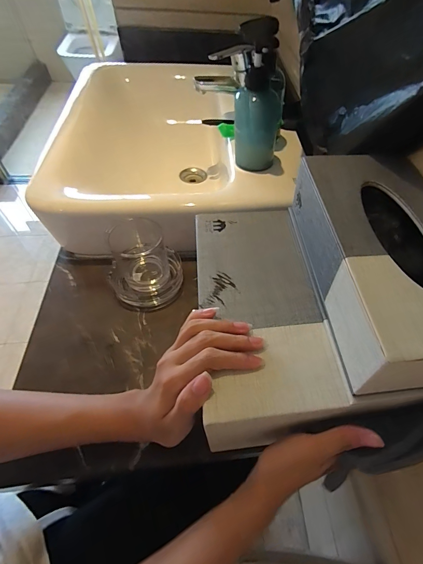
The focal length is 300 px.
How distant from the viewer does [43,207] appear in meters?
0.46

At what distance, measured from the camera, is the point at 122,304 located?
47.3cm

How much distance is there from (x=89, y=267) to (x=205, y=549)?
1.352ft

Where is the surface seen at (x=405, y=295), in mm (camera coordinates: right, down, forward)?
(144, 10, 206)

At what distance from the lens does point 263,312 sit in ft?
0.98

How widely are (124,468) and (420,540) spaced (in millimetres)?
575

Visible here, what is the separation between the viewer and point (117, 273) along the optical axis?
493 mm

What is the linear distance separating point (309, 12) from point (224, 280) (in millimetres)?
375

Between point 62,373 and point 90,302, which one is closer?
point 62,373

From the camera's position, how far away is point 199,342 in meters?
0.27

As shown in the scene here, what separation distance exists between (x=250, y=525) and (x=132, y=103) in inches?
32.96

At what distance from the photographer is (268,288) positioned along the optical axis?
1.050ft

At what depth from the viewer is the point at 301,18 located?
1.353ft

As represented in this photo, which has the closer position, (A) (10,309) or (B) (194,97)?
(B) (194,97)

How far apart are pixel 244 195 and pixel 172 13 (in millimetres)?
805

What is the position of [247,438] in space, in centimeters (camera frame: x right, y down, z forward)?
(3.9, 15.9, 30.2)

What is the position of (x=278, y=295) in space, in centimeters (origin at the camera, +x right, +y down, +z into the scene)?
(7.3, 1.5, 31.3)

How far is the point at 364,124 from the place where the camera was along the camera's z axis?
0.32 meters

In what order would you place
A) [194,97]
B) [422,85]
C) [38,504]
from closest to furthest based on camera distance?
1. [422,85]
2. [38,504]
3. [194,97]

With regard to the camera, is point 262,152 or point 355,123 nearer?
point 355,123

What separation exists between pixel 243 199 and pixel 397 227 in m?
0.23

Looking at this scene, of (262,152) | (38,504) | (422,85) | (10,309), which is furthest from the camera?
(10,309)

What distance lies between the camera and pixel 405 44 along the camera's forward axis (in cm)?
24.0
